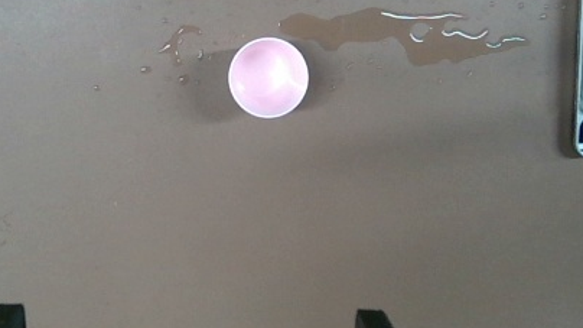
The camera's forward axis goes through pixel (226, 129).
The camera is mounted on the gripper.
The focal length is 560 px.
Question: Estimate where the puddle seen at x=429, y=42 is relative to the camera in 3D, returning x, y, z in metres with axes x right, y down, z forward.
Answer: (0.224, -0.096, 0.618)

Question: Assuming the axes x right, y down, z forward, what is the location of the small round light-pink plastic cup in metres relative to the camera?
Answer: (0.043, -0.056, 0.565)

